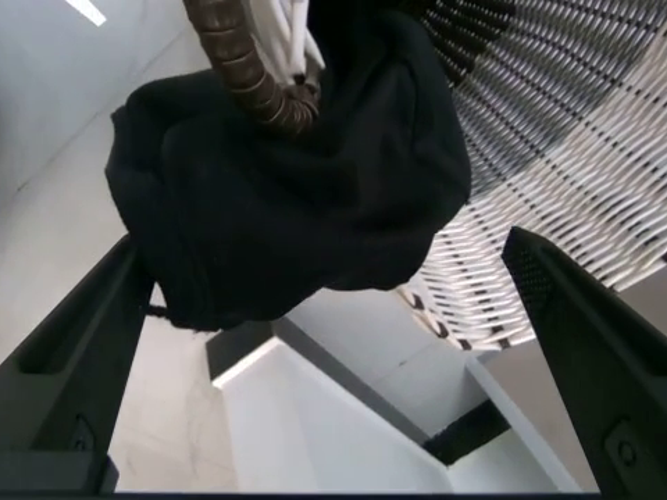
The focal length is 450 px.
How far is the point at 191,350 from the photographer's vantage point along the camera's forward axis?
0.833 m

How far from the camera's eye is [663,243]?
0.316 meters

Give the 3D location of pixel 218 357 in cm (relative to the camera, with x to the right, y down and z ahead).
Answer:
(-20.5, 19.2, 78.6)

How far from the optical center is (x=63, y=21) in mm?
485

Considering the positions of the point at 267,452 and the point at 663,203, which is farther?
the point at 267,452

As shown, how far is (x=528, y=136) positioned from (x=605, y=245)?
0.130 meters

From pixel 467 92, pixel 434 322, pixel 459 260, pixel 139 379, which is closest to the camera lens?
pixel 434 322

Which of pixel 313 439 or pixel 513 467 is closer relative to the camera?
pixel 313 439

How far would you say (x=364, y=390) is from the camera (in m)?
1.025

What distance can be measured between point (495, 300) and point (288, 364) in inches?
18.57

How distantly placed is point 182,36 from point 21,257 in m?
0.397

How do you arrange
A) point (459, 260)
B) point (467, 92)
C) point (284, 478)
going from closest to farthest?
point (459, 260) → point (467, 92) → point (284, 478)

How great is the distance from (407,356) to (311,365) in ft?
1.040

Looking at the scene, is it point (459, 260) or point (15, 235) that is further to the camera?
point (15, 235)

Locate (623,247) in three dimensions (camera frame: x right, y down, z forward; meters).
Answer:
(0.204, -0.001, 0.333)

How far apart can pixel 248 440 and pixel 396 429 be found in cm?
47.8

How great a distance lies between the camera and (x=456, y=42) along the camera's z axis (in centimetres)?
50.7

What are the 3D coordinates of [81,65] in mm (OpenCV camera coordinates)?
(-306, -224, 517)

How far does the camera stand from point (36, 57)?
0.496 meters

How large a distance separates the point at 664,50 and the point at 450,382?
94.9cm

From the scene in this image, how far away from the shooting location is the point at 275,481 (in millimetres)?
590

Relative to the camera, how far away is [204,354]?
2.779 ft

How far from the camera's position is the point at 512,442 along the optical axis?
3.884ft
